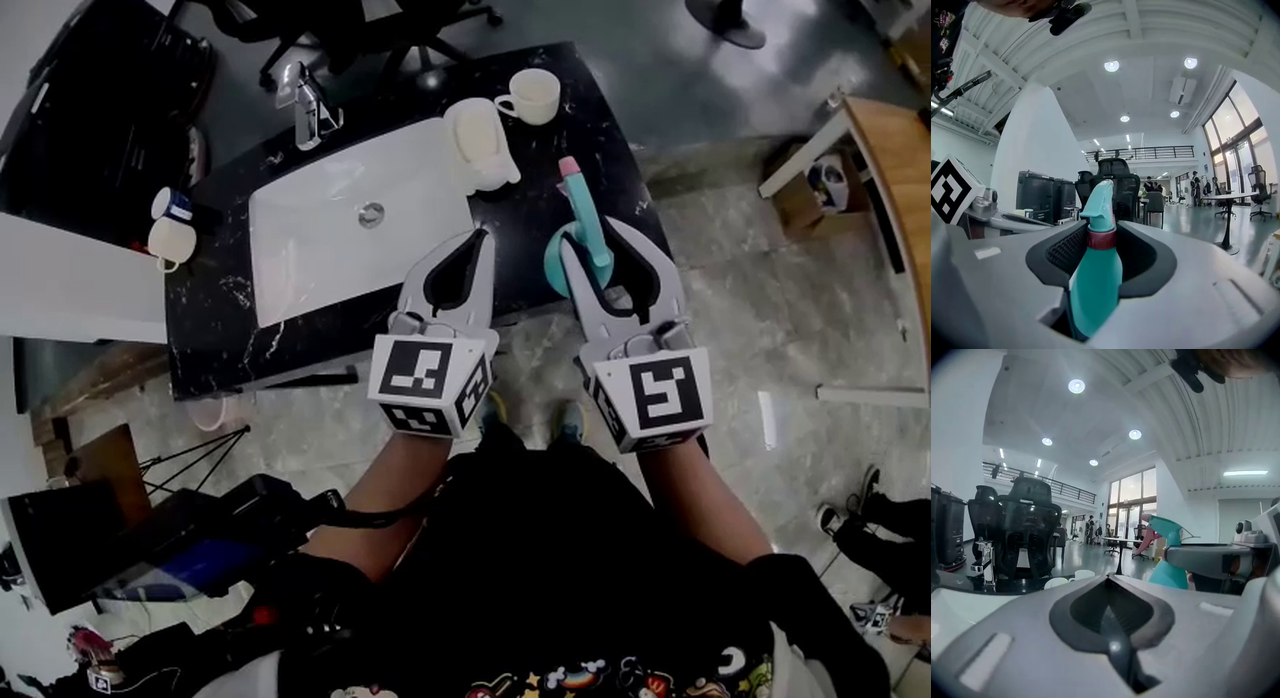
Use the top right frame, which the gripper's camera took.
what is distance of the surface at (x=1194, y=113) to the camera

3.79 metres.

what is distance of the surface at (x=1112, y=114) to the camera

5.47 metres.

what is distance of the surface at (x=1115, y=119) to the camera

5.79 metres.

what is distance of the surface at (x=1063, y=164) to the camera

2.66 metres.

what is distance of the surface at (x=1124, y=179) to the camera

0.88 metres.

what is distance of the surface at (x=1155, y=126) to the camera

5.71 metres.

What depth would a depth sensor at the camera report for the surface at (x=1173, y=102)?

3.81 metres.

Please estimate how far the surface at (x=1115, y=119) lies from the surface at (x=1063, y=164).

4.71 metres.

